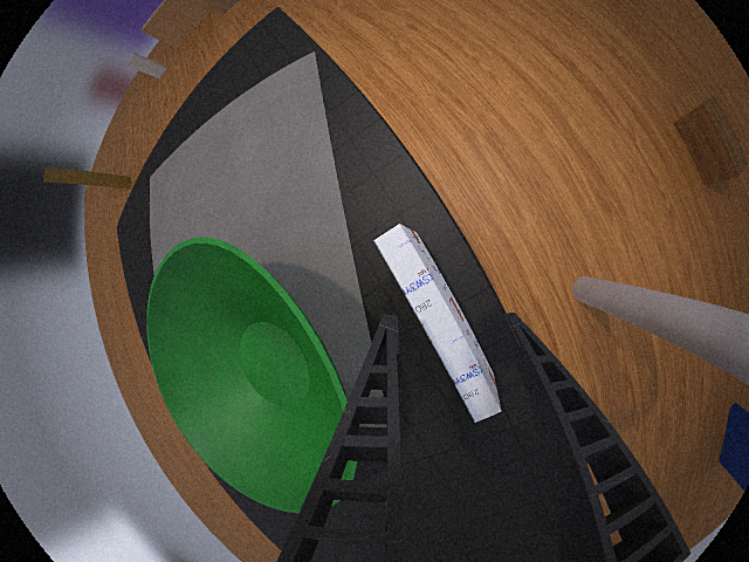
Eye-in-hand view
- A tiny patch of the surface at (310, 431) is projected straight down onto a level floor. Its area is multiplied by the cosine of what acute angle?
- 42 degrees.
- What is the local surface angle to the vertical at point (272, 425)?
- 49 degrees.
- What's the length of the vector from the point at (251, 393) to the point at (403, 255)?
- 223 millimeters.
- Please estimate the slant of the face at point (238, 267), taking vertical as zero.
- 40 degrees.
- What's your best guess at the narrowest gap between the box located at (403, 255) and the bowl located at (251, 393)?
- 48 millimeters.
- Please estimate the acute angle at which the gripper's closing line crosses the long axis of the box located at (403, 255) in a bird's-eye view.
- 59 degrees.
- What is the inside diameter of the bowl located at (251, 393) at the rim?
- 229 millimeters.
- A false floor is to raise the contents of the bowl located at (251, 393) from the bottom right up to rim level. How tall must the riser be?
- 73 millimeters.
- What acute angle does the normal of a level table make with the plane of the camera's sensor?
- 71 degrees.
